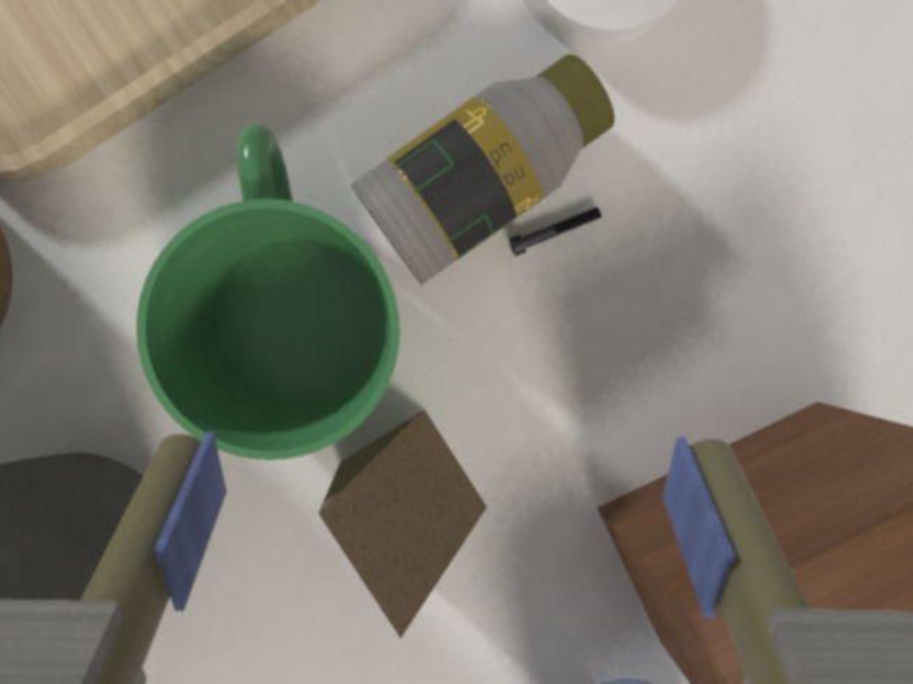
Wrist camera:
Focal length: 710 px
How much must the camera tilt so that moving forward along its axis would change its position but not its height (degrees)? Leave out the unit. 85
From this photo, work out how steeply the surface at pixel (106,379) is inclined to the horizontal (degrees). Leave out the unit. 0
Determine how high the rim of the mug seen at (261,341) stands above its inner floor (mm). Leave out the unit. 58
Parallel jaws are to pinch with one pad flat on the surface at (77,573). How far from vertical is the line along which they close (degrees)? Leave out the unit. 87
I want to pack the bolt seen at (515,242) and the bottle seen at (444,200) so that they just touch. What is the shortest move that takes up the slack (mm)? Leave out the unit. 9
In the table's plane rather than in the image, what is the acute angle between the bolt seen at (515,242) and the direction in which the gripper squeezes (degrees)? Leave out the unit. 22
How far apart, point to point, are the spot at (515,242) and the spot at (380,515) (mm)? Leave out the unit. 111
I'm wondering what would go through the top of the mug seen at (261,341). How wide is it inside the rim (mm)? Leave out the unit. 72
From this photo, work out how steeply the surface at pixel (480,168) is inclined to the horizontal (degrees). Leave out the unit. 5
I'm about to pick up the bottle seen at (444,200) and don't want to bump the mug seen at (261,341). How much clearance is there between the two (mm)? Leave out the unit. 8
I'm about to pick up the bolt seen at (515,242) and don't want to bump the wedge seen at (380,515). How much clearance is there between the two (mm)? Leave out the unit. 69
